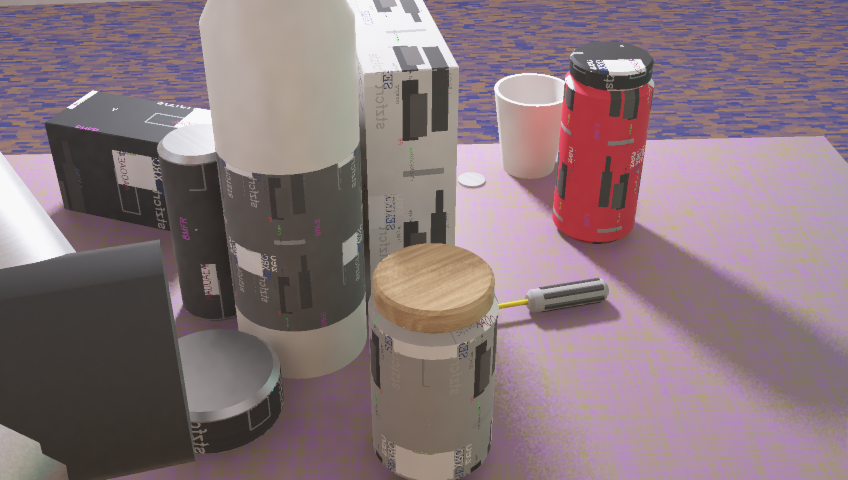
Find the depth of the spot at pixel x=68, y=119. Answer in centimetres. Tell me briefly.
In camera coordinates, the spot at pixel x=68, y=119 has a depth of 78.3 cm.
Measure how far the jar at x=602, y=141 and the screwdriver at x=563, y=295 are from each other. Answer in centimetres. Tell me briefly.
Between the jar at x=602, y=141 and the screwdriver at x=563, y=295, the distance is 12.0 cm.
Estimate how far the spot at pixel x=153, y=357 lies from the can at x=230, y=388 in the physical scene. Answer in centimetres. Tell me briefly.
The estimated distance from the spot at pixel x=153, y=357 to the can at x=230, y=388 is 22.9 cm.
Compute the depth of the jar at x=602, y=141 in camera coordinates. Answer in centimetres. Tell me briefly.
In camera coordinates, the jar at x=602, y=141 has a depth of 72.6 cm.
